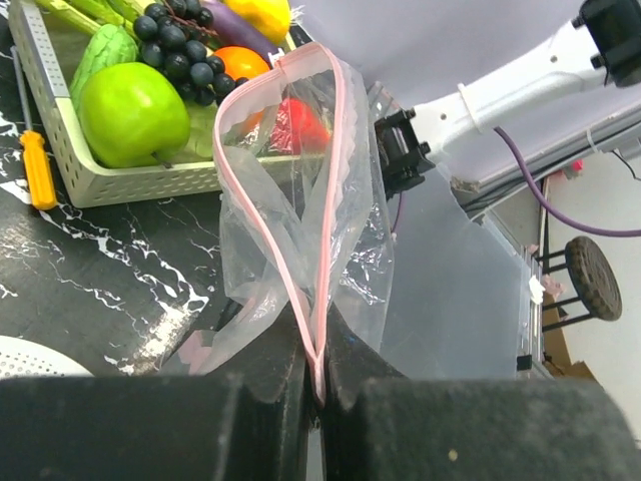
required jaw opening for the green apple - 0.073 m
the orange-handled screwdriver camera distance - 0.347 m
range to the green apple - 0.299 m
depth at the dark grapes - 0.326 m
